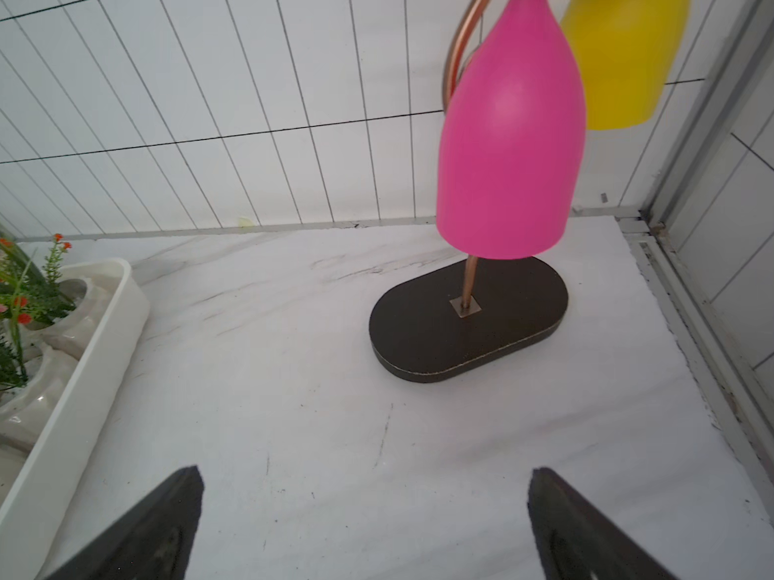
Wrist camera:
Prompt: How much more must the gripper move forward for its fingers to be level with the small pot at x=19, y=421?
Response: 16.2 cm

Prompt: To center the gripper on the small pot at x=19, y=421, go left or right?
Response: Left

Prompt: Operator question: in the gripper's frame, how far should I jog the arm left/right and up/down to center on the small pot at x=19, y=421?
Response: Left: 32.2 cm, down: 14.7 cm

